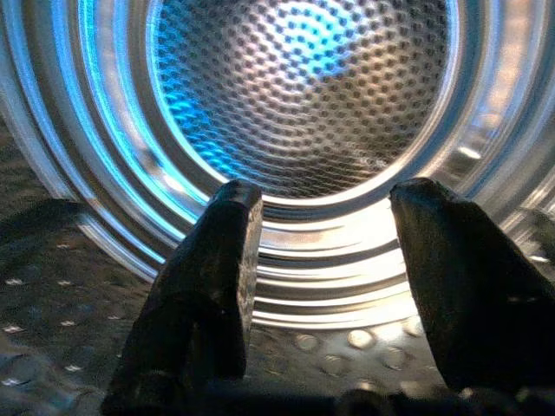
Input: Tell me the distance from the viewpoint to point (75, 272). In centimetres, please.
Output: 36.4cm
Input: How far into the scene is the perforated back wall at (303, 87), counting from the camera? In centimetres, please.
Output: 39.5cm
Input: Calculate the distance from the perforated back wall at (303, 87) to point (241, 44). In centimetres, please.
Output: 8.2cm
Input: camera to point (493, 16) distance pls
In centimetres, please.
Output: 31.8cm
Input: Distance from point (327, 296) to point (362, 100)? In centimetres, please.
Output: 22.3cm
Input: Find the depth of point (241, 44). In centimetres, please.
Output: 38.5cm
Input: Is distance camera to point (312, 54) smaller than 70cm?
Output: yes
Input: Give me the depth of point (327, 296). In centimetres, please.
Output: 39.8cm
